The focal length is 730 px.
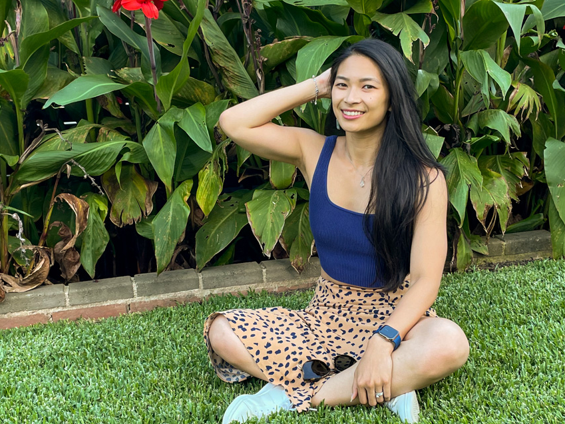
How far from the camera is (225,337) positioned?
201 cm

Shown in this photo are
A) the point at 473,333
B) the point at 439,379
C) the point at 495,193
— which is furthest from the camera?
the point at 495,193

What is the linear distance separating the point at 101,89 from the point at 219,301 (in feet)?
2.86

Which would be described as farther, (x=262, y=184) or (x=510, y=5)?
(x=262, y=184)

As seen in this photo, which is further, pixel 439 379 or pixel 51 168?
pixel 51 168

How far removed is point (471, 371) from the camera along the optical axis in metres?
2.04

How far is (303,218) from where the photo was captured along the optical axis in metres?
2.71

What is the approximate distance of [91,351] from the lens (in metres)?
2.36

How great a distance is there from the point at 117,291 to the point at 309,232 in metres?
0.76

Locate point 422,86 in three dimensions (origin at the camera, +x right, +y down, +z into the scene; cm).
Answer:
(50, -45, 253)

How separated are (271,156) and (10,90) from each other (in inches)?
37.3

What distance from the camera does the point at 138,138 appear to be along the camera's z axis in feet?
9.03

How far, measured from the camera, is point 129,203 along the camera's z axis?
2.67m

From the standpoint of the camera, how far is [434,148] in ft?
8.22

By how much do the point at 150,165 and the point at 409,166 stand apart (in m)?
1.17

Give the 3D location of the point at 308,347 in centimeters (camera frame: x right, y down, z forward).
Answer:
(7, 38, 203)

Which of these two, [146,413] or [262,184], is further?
[262,184]

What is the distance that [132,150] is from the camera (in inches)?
105

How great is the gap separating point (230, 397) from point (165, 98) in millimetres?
1074

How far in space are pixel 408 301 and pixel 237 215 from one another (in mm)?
1065

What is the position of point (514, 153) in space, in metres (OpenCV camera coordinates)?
(0.92, -0.23, 2.84)

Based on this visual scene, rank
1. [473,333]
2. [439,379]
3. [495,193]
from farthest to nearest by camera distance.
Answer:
1. [495,193]
2. [473,333]
3. [439,379]

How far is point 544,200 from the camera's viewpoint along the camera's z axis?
9.94 feet
